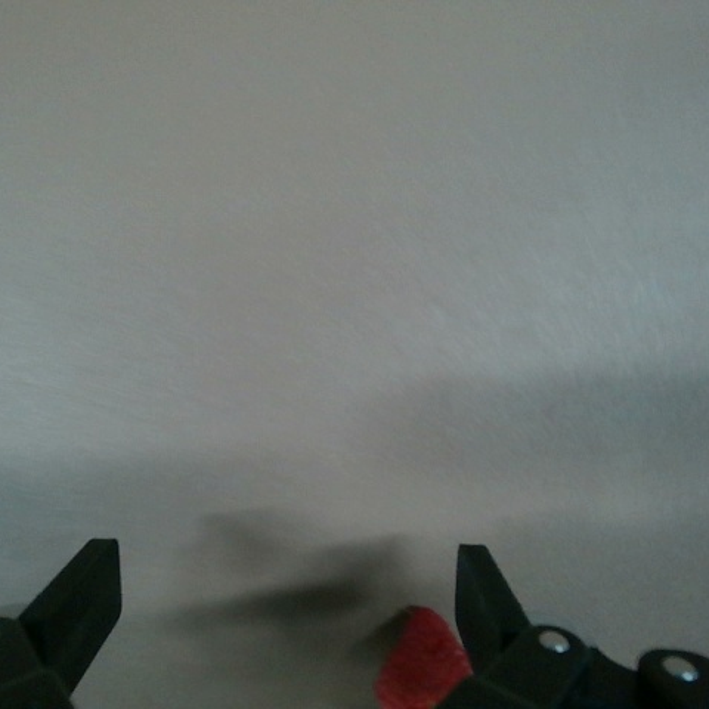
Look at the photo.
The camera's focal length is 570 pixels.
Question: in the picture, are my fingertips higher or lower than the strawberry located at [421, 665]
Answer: Higher

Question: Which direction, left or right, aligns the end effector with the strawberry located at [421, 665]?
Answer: Right

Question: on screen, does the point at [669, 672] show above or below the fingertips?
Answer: Below

